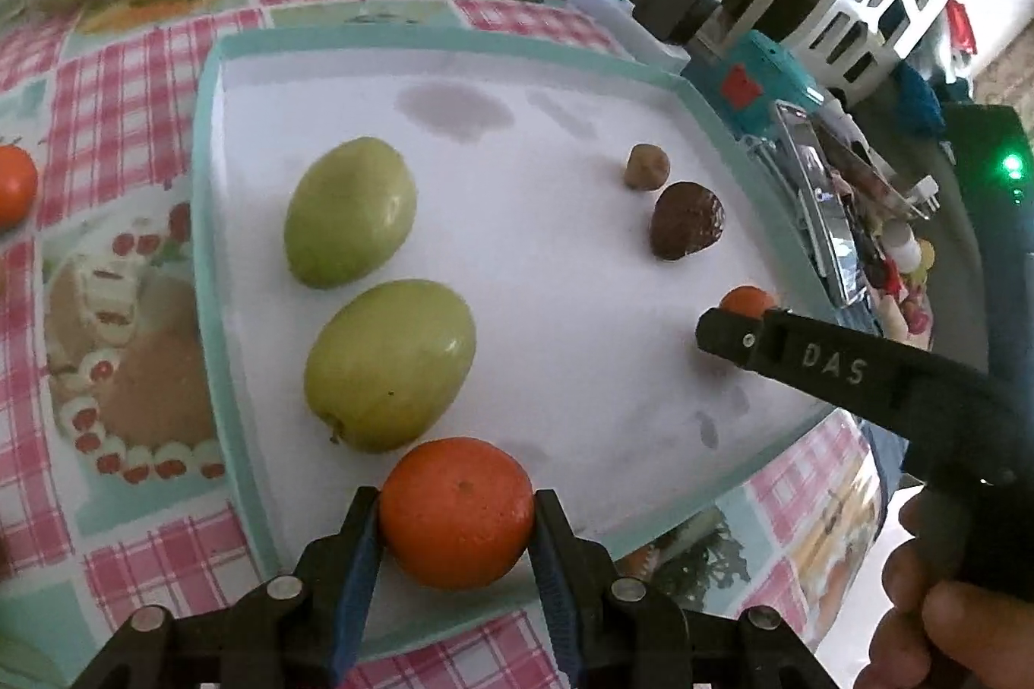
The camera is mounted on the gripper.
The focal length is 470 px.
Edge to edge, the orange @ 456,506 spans 36 mm.
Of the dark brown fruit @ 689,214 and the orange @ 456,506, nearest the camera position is the orange.
